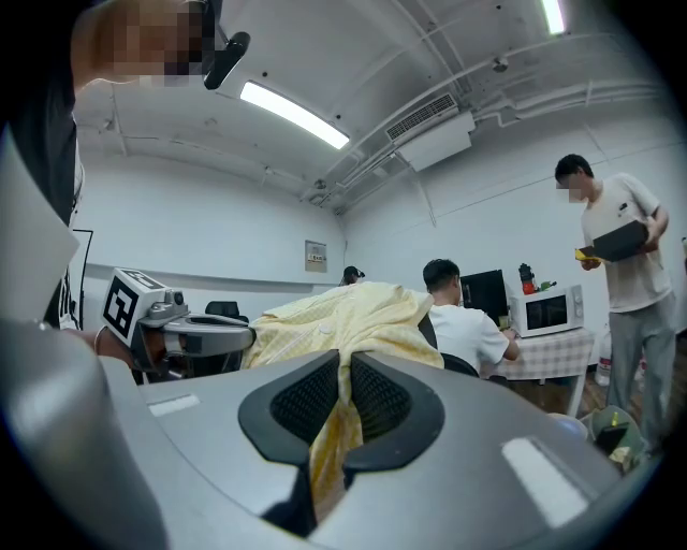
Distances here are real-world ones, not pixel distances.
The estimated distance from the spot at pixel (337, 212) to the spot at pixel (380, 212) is 1.08 m.
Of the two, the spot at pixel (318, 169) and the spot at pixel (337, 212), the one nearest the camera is the spot at pixel (318, 169).
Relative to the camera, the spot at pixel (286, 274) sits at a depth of 2.53 m.
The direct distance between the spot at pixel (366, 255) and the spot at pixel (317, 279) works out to 1.01 m.
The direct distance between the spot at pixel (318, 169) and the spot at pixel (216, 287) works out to 2.44 m.
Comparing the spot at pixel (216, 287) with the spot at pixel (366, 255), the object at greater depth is the spot at pixel (366, 255).
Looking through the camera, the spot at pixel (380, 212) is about 2.74 m away.
